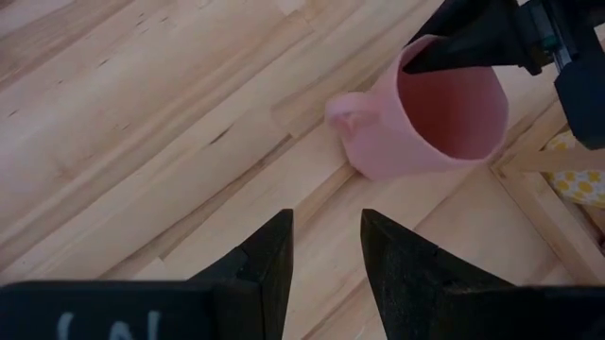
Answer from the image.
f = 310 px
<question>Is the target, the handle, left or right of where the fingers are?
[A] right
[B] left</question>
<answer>A</answer>
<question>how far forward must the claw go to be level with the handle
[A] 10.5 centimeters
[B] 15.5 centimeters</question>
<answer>A</answer>
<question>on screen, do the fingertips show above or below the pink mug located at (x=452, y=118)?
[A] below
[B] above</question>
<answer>A</answer>
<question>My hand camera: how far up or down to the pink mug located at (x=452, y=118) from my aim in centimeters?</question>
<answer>1.6 centimeters up</answer>
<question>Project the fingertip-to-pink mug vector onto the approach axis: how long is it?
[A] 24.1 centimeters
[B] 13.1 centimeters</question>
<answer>B</answer>
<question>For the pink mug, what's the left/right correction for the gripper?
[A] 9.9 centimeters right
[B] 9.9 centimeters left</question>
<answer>A</answer>
